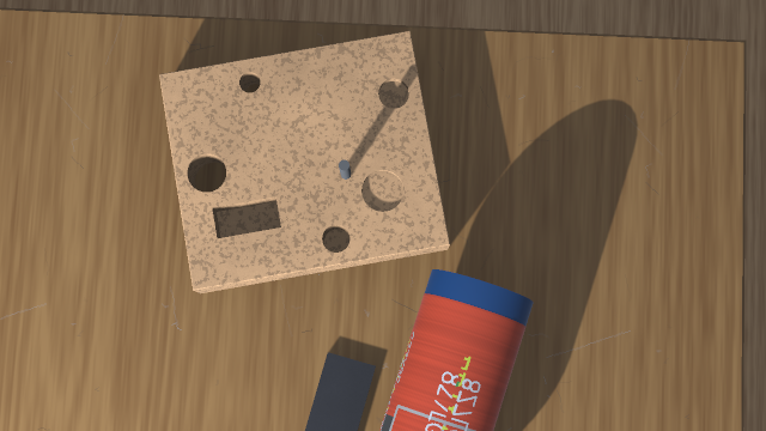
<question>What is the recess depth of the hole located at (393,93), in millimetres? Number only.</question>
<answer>7</answer>
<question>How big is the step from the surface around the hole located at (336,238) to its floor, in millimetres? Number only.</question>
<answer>21</answer>
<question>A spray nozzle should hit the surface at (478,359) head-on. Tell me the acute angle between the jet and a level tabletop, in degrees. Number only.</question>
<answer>74</answer>
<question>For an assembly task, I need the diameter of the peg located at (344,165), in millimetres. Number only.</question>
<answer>6</answer>
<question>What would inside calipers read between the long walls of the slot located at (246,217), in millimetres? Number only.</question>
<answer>19</answer>
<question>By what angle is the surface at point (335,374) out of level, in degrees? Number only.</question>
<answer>0</answer>
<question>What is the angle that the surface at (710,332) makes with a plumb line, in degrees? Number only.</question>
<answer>90</answer>
